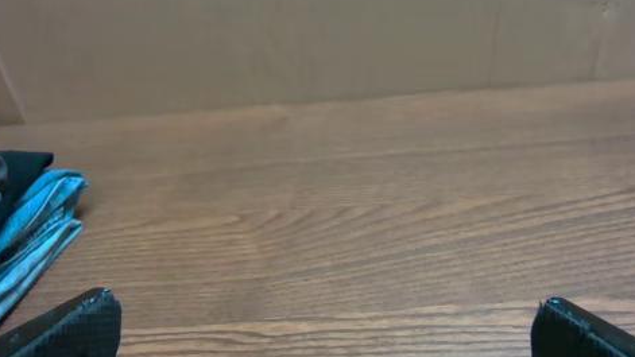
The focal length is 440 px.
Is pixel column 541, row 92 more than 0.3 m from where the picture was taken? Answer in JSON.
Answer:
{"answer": true}
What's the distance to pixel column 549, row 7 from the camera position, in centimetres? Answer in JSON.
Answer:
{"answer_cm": 55.1}
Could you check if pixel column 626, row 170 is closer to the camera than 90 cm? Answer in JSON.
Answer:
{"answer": true}
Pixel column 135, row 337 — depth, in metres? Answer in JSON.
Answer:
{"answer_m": 0.304}
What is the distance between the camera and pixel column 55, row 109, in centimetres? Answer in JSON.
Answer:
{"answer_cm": 62.6}
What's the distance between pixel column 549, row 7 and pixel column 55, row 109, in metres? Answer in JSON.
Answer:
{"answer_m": 0.691}
